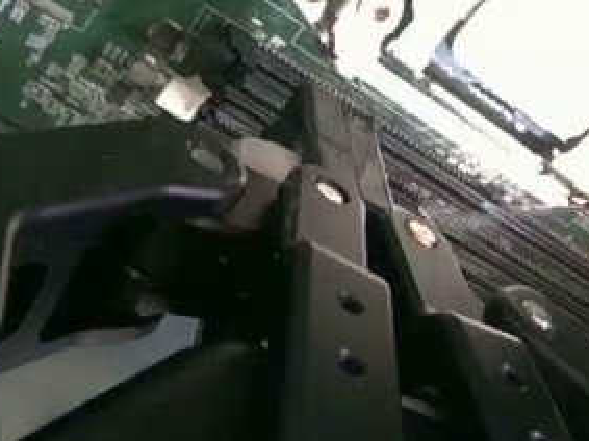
* **point (436,248) vs point (519,109) farther:** point (519,109)
* **point (148,146) camera distance:** 10.6 cm
* **camera range to point (319,21):** 17.1 cm
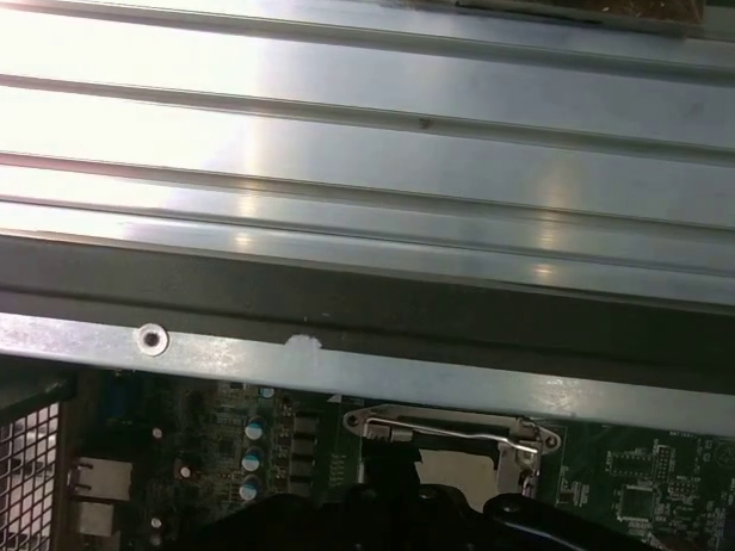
* **point (152,302) vs point (332,172) farther:** point (332,172)
* **point (22,53) camera distance:** 23.3 cm
* **camera range to point (706,334):** 7.1 cm
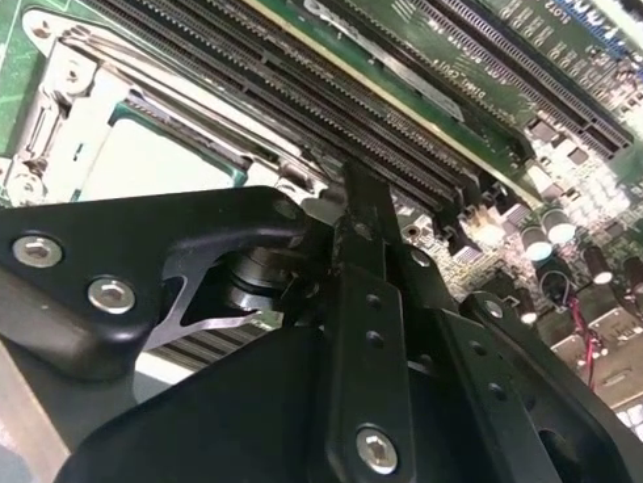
* **point (273,231) vs point (373,190) farther:** point (373,190)
* **point (92,239) camera distance:** 7.8 cm
* **camera range to point (546,227):** 16.8 cm
